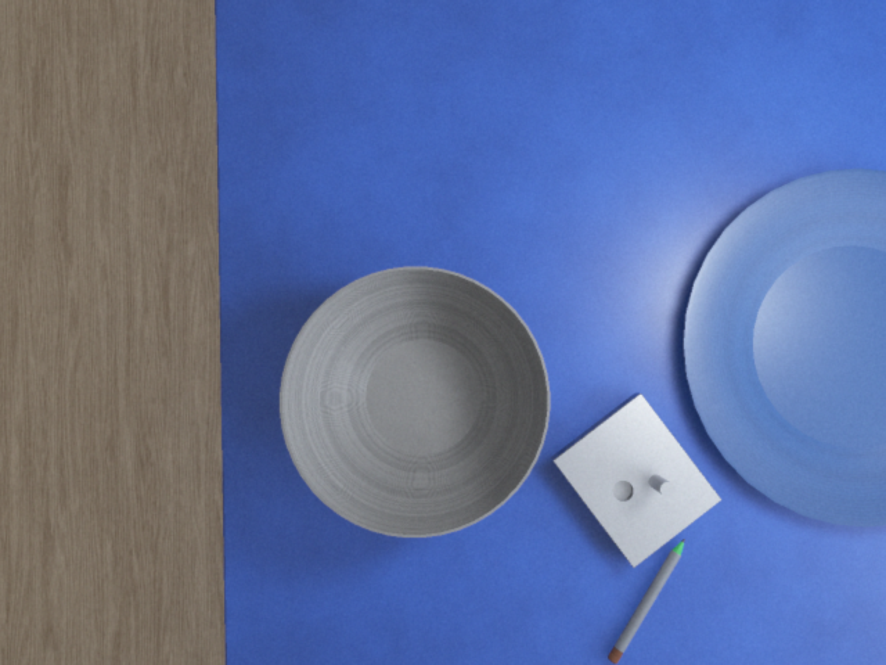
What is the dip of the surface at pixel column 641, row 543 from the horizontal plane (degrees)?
0
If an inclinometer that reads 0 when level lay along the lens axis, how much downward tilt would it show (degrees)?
86
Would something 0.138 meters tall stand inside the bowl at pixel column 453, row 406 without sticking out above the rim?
no
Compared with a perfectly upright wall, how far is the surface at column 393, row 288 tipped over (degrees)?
27
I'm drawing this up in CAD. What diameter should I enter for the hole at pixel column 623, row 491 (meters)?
0.015
